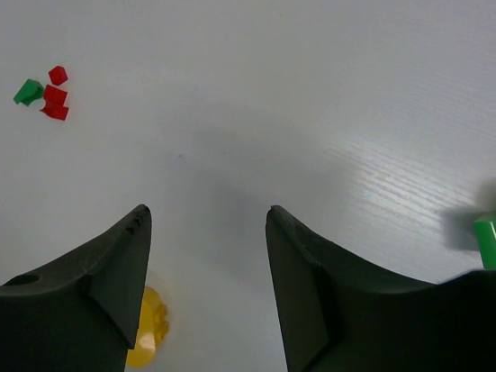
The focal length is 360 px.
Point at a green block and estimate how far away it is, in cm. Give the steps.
Pixel: (31, 92)
Endpoints: (23, 103), (38, 82)
Size in pixels = sqrt((38 - 23)^2 + (103 - 82)^2) = 26 px
Physical size ≈ 3.0 cm
Distance from the camera = focal length * physical size / size in pixels = 360 * 3.0 / 26 = 41.5 cm
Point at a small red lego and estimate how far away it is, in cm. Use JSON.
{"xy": [55, 95], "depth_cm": 39.3}
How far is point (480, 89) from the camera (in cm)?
26.7
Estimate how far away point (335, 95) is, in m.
0.301
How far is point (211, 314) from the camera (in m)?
0.330
